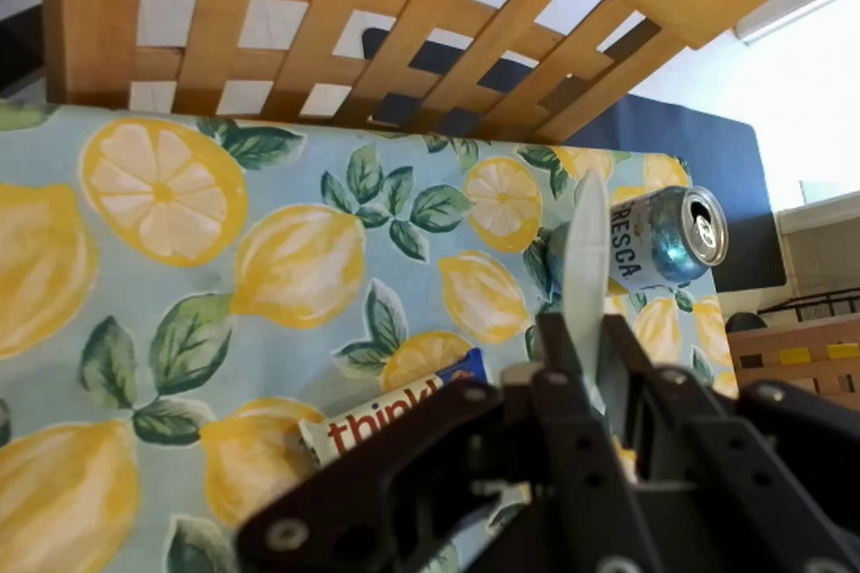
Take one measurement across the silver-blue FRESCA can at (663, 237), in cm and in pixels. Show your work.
Physical span ~ 6.4 cm
Edge pixels: (656, 191), (671, 286)
Span in pixels = sqrt((671 - 656)**2 + (286 - 191)**2) = 96 px
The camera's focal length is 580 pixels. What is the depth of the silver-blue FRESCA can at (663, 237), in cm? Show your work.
Distance = focal length * physical span / span in pixels = 580 * 6.4 / 96 = 38.7 cm
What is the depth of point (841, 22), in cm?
320.3
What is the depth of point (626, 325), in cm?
16.0
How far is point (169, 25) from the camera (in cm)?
28.8
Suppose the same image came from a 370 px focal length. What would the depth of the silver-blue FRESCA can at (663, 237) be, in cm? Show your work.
Distance = focal length * physical span / span in pixels = 370 * 6.4 / 96 = 24.7 cm
